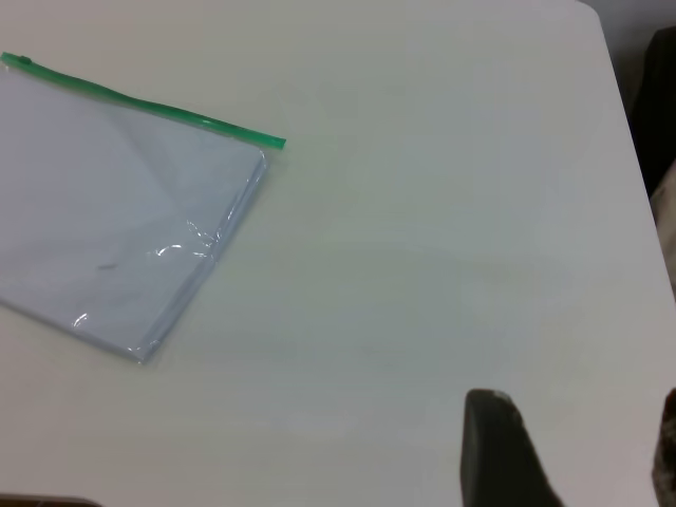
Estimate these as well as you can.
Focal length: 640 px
Q: what is distance between the bag at (95, 232) and point (15, 143)
Report lengths in mm. Roughly is fine.
A: 134mm
Q: What's the camera depth reading for the bag at (95, 232), in mm? Roughly is fine.
A: 553mm
Q: What depth would a depth sensor at the camera report for point (15, 143), in mm? Roughly is fine.
A: 601mm
Q: does point (335, 185) sit further than 1200mm away from the lens
(yes/no)
A: no
